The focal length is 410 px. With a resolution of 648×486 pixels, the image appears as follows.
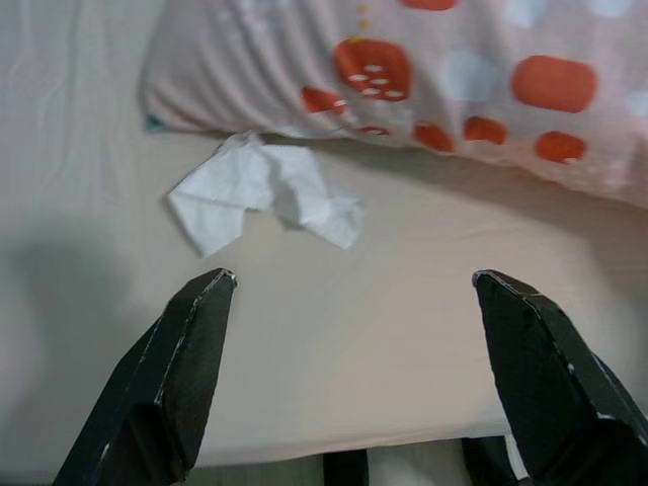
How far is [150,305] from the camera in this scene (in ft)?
0.99

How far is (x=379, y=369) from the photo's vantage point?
0.29 metres

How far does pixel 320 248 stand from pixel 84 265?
0.18 m

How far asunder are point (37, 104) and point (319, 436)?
34.9 centimetres

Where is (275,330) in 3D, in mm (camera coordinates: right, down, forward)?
(-37, 63, 296)

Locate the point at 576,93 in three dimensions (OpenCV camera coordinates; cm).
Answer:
(12.0, -7.2, 19.7)

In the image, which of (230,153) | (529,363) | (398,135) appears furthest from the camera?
(230,153)

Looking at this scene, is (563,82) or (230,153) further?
(230,153)

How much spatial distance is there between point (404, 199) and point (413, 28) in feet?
0.41

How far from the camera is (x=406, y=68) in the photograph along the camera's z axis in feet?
0.73

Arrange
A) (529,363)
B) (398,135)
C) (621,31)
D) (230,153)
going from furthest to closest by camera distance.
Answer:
(230,153), (398,135), (621,31), (529,363)

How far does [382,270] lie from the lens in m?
0.30

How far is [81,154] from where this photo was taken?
1.084 feet

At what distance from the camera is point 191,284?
0.10 metres

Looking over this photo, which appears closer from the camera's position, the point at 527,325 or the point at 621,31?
the point at 527,325

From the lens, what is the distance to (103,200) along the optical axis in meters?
0.32

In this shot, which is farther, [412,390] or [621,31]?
[412,390]

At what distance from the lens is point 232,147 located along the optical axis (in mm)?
303

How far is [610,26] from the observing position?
0.19 m

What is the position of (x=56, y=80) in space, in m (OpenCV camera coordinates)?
(-0.230, -0.138, 0.346)

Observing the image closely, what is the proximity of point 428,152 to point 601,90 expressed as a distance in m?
0.13

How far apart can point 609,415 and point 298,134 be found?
255 mm

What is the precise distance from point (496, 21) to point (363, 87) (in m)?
0.07
